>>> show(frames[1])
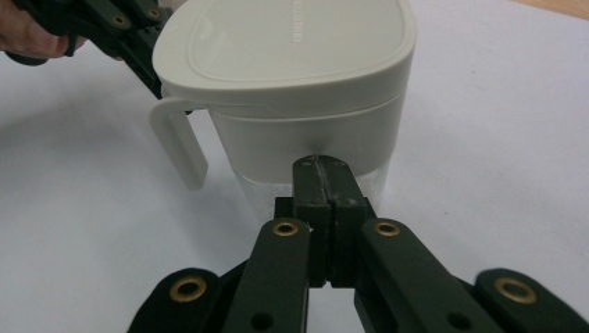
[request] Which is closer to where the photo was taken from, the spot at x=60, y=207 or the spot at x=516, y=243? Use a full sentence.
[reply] Between the spot at x=60, y=207 and the spot at x=516, y=243, the lens is nearest to the spot at x=516, y=243.
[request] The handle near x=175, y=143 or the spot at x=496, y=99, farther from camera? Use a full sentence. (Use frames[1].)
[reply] Of the pair the handle near x=175, y=143 and the spot at x=496, y=99, the one farther out is the spot at x=496, y=99.
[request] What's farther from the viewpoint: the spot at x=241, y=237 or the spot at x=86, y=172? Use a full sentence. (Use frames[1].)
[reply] In terms of distance to the camera, between the spot at x=241, y=237 and the spot at x=86, y=172 the larger belongs to the spot at x=86, y=172.
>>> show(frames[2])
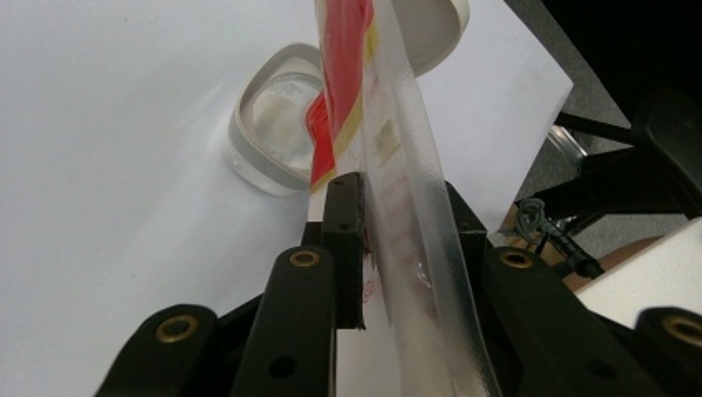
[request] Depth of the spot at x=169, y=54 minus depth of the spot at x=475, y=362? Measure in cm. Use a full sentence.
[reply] The depth of the spot at x=169, y=54 minus the depth of the spot at x=475, y=362 comes out to 20.9 cm.
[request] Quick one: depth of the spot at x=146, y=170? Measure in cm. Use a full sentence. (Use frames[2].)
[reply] The spot at x=146, y=170 lies at roughly 26.4 cm from the camera.
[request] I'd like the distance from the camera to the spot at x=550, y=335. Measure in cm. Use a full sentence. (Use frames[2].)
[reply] Measured from the camera, the spot at x=550, y=335 is 5.6 cm away.
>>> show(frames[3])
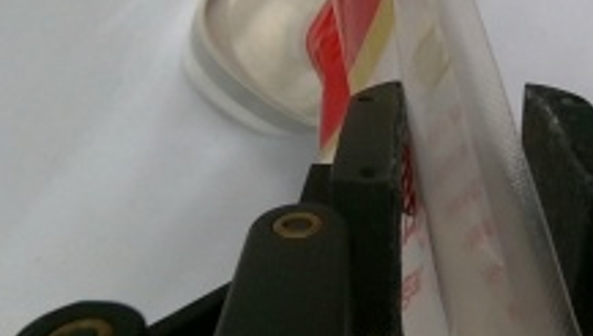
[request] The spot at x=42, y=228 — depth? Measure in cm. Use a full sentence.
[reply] The image puts the spot at x=42, y=228 at a depth of 29.5 cm.
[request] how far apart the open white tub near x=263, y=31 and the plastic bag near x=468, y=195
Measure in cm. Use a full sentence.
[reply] The distance separating the open white tub near x=263, y=31 and the plastic bag near x=468, y=195 is roughly 16.7 cm.
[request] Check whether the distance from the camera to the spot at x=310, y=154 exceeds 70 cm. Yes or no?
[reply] no
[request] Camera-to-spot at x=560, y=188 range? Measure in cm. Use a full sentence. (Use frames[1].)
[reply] The spot at x=560, y=188 has a depth from the camera of 17.4 cm.
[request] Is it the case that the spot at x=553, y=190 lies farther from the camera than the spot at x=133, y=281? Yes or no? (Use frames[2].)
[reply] yes
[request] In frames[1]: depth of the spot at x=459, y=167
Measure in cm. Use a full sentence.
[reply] The distance between the lens and the spot at x=459, y=167 is 19.1 cm.
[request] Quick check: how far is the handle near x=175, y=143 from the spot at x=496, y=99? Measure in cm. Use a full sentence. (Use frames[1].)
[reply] The handle near x=175, y=143 and the spot at x=496, y=99 sit about 22.5 cm from each other.
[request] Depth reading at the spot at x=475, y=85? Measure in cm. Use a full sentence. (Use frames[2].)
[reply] From where the picture was taken, the spot at x=475, y=85 is about 39.4 cm away.
